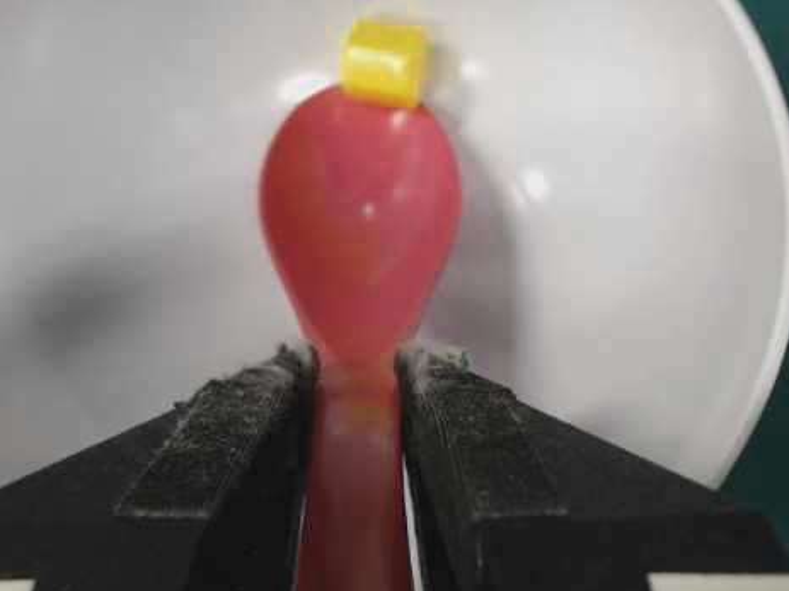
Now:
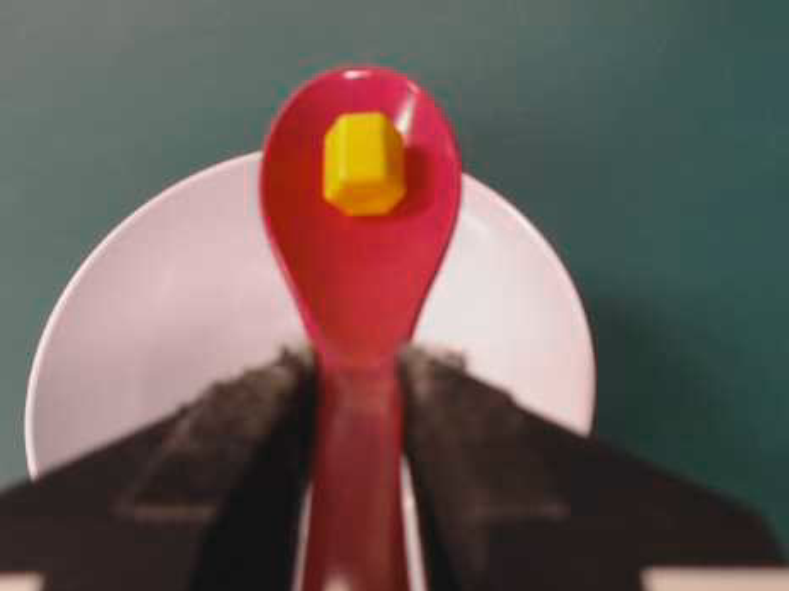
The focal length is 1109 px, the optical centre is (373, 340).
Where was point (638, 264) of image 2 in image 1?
[784, 15]
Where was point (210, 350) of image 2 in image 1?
[145, 163]
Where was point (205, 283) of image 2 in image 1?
[129, 57]
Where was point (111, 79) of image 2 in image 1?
out of view
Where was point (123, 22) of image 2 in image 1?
out of view
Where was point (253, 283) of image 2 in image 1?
[205, 56]
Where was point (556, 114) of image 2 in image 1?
out of view
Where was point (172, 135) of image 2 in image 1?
out of view
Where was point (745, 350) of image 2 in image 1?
out of view
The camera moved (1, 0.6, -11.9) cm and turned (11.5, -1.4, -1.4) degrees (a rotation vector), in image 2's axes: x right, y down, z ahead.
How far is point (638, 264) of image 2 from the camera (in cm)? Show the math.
Match in image 1: (784, 15)
Lens distortion: small
With the camera's turn undone = (784, 15) rotated by (-11.5, 1.4, 1.4) degrees = (805, 254)
Parallax in x = 805 − 638 = 167 px
Pixels from centre = 805 − 373 = 432 px
Depth = (focal length × move right − pixels from centre × move ahead) ÷ parallax = (1109 × 1 − 432 × (-11.9)) ÷ 167 = (1109 − (-5140.8)) ÷ 167 = 6249.8 ÷ 167 = 37.4 cm
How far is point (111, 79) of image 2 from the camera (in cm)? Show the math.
Match in image 1: out of view, so can't triangulate
Depth ≈ 45.8 cm
